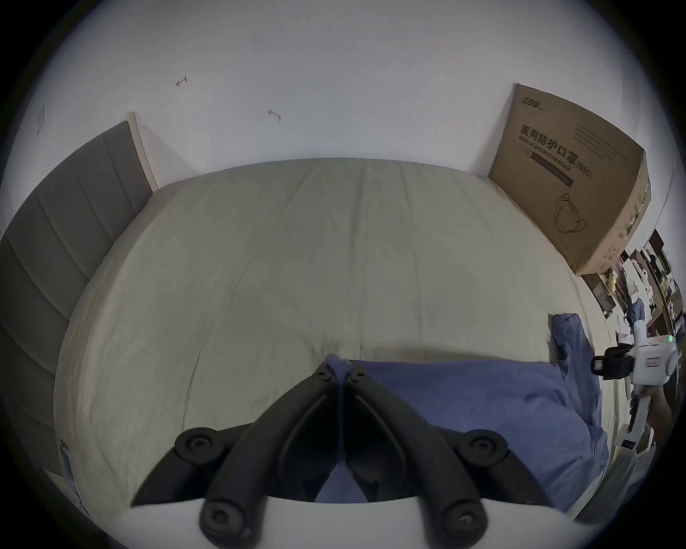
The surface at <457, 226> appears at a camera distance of 405 mm.
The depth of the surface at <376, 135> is 613 mm.
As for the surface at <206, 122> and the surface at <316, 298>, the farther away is the surface at <206, 122>.
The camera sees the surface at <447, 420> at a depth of 166 mm.
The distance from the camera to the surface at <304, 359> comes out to 221 mm.
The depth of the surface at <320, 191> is 468 mm.
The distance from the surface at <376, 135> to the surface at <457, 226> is 465 mm.
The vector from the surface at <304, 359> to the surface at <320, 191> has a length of 392 mm.
